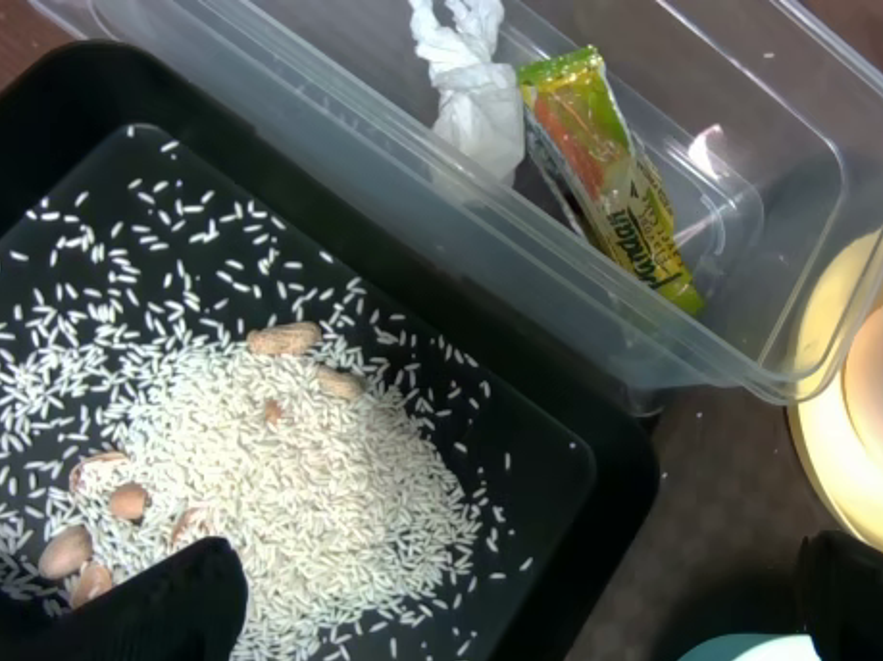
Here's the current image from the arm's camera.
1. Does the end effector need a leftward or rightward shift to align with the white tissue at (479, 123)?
left
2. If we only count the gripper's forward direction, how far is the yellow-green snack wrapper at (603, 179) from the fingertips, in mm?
~213 mm
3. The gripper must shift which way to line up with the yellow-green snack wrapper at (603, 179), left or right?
right
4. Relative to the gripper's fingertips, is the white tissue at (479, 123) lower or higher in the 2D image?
higher
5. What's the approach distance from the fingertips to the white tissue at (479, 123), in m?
~0.198 m
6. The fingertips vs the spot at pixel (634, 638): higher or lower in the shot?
higher
